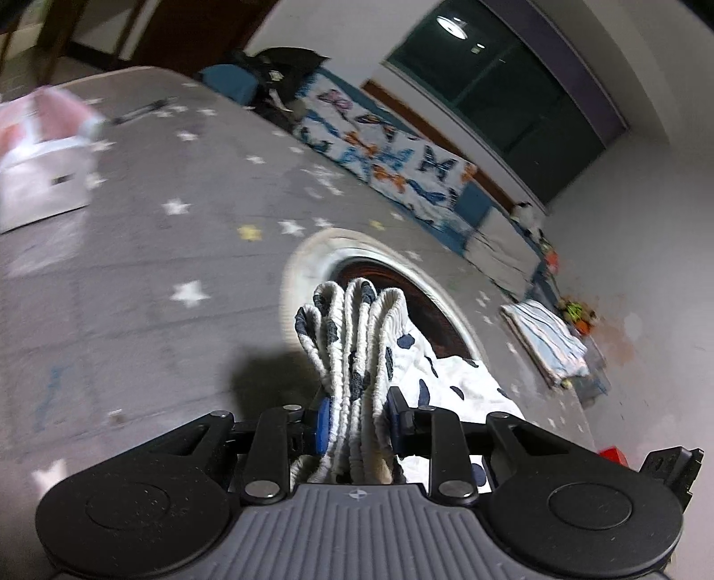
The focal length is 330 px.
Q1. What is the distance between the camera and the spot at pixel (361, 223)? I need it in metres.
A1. About 0.476 m.

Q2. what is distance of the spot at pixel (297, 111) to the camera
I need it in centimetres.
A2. Roughly 137.7 cm from the viewpoint.

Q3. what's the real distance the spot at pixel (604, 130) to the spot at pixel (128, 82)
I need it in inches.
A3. It's about 141.3 in.

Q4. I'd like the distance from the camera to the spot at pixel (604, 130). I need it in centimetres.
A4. Roughly 218.5 cm.

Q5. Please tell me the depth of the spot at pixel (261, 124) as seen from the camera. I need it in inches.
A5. Somewhere near 19.7 in.

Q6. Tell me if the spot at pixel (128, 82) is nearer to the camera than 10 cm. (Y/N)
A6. N

